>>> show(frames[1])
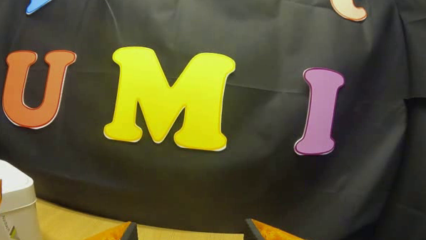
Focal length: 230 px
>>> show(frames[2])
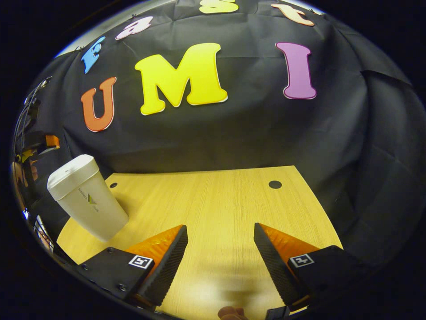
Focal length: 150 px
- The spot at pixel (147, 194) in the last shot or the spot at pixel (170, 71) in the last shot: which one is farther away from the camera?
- When the spot at pixel (147, 194) in the last shot and the spot at pixel (170, 71) in the last shot are compared by camera distance, the farther is the spot at pixel (147, 194) in the last shot.
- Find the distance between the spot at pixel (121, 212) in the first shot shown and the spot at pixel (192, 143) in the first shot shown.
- The vector from the spot at pixel (121, 212) in the first shot shown to the spot at pixel (192, 143) in the first shot shown has a length of 37.4 cm.
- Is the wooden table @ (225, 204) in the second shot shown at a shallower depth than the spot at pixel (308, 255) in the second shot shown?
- nope
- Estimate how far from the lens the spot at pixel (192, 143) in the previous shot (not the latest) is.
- The camera is separated from the spot at pixel (192, 143) in the previous shot (not the latest) by 62.5 cm.
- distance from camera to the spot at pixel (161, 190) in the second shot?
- The depth at the spot at pixel (161, 190) in the second shot is 57.2 cm.
